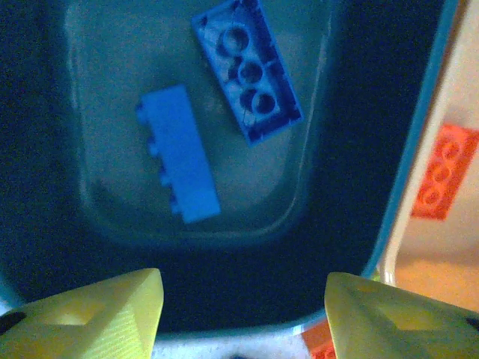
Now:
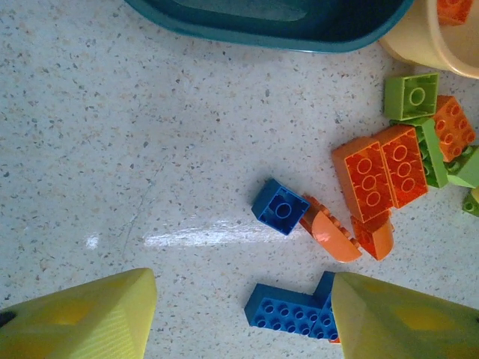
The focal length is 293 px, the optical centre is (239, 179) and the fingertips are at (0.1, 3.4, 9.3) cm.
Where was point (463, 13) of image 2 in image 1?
[442, 212]
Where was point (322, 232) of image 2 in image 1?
out of view
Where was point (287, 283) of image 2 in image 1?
out of view
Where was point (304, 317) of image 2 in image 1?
out of view
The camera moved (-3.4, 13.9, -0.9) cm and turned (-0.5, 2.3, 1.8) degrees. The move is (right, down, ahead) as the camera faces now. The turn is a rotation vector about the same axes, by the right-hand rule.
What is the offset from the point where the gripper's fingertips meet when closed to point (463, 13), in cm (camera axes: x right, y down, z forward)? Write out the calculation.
Match in image 1: (442, 212)
Lens distortion: small
Without the rotation = (442, 212) rotated by (0.5, -2.3, -1.8) degrees = (426, 203)
Shift in y = 203 − 13 = 190 px
Pixels from centre = 203 − 179 = 24 px
Depth = (focal length × move down − pixels from centre × move ahead) ÷ shift = (293 × 13.9 − 24 × (-0.9)) ÷ 190 = (4072.7 − (-21.6)) ÷ 190 = 4094.3 ÷ 190 = 21.5 cm
Right of the camera ≈ 16.7 cm
Down from the camera ≈ -12.3 cm
Offset = (right, down, depth) − fingertips = (16.7, -12.3, 21.5) − (0.1, 3.4, 9.3) = (16.6, -15.7, 12.2) cm
Would closing now pinch that exact spot? no
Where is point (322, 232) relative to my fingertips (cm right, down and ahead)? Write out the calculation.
Match in image 1: out of view, so can't triangulate
Estimated depth ≈ 22.6 cm
Right of the camera = (x − centre x) × depth ÷ focal length = (322 − 239) × 22.6 ÷ 293 = 6.4 cm
Down from the camera = (y − centre y) × depth ÷ focal length = (232 − 179) × 22.6 ÷ 293 = 4.1 cm
Offset = (right, down, depth) − fingertips = (6.4, 4.1, 22.6) − (0.1, 3.4, 9.3) = (6.3, 0.7, 13.3) cm
Would closing now pinch that exact spot? no
